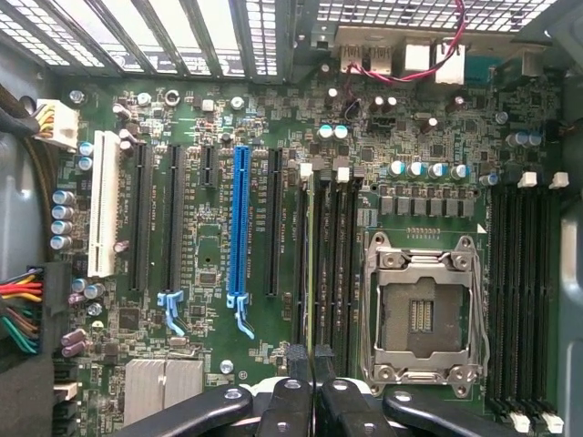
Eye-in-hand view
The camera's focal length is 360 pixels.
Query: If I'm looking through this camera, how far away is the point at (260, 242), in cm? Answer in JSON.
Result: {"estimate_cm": 22.8}
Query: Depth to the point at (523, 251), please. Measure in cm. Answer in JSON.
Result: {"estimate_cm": 23.1}
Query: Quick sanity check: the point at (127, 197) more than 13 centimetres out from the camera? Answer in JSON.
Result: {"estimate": true}
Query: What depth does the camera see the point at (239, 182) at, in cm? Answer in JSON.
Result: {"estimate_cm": 21.9}
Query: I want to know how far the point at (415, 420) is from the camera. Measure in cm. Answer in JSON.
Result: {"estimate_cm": 8.4}
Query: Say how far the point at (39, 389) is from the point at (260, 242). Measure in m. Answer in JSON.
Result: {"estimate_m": 0.142}
